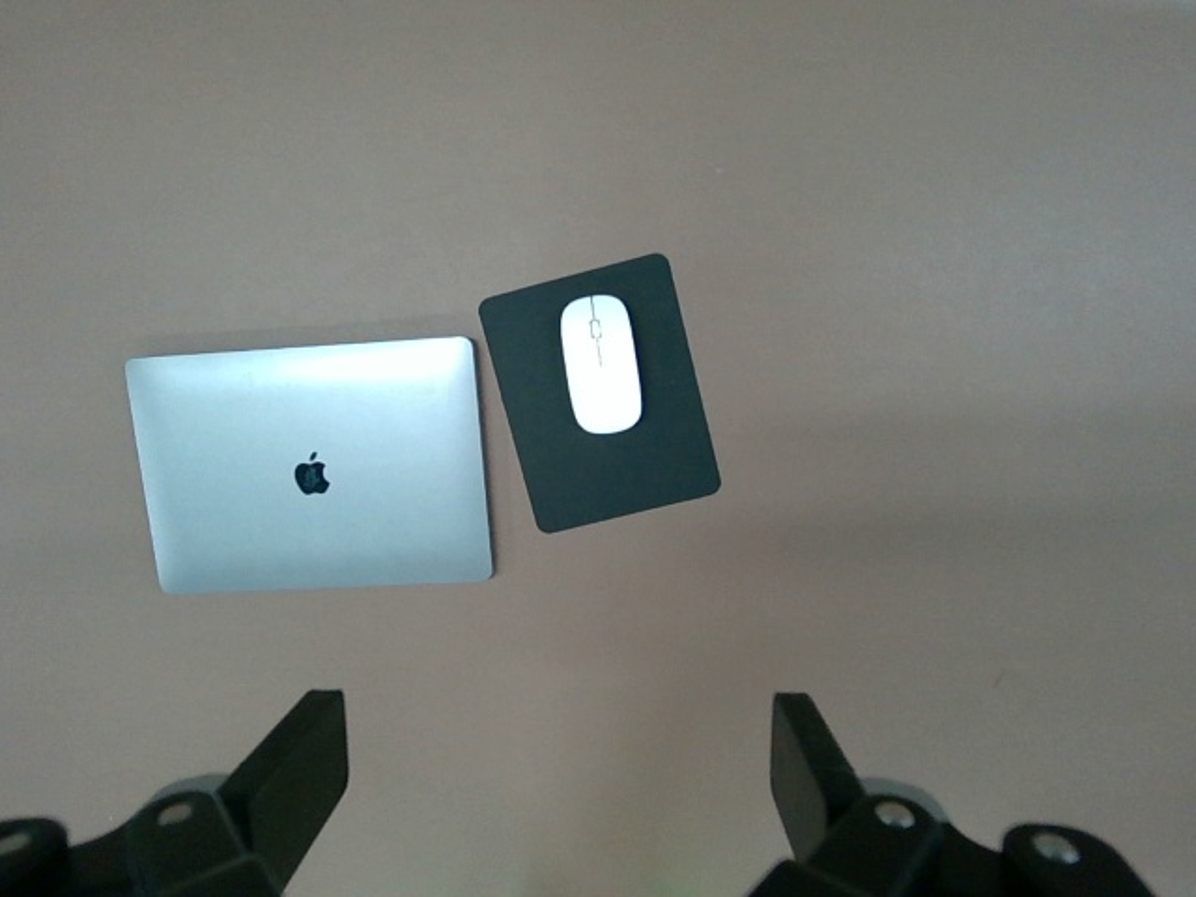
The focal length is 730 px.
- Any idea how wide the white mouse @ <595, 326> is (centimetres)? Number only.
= 5.6
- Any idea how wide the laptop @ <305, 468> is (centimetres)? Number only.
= 21.0
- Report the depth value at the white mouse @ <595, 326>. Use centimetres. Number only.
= 58.8
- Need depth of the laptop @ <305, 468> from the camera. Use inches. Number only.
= 24.7
